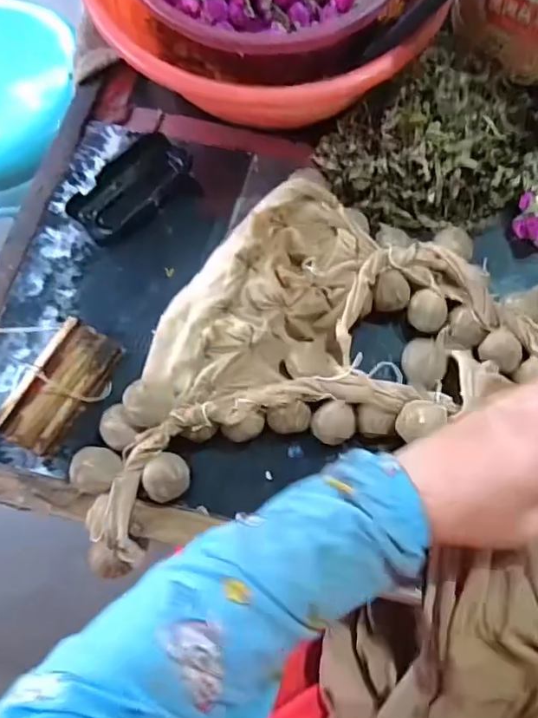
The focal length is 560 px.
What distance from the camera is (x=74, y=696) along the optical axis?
10.23 inches

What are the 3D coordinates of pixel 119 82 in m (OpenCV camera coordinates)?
(-0.138, -0.260, 0.548)

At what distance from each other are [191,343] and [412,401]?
0.165 meters

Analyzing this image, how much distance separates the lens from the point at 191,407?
15.43 inches

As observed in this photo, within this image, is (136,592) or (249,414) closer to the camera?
(136,592)

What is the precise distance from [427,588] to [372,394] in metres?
0.136

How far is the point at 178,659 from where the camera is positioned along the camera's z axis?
26.9cm

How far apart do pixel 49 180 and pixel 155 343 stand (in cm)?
20.2

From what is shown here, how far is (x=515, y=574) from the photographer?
0.364 meters

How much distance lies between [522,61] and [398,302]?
260mm

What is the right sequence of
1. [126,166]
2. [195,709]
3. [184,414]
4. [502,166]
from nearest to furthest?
[195,709] → [184,414] → [502,166] → [126,166]

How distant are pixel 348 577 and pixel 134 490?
180mm

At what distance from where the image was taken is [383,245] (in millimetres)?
430

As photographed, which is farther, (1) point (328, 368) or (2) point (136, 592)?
(1) point (328, 368)

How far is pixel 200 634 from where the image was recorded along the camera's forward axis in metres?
0.275

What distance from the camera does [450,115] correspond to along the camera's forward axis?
0.440 meters

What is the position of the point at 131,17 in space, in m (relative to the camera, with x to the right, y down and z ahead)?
(-0.118, -0.297, 0.506)

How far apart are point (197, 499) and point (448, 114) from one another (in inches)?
14.19

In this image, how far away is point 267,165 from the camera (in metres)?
0.508

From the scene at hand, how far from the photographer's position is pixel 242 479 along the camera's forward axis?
0.418 metres

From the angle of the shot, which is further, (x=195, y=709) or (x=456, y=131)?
(x=456, y=131)

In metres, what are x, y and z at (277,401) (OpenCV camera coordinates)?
(0.008, 0.031, 0.395)

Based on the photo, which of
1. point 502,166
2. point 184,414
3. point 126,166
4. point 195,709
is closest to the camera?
point 195,709
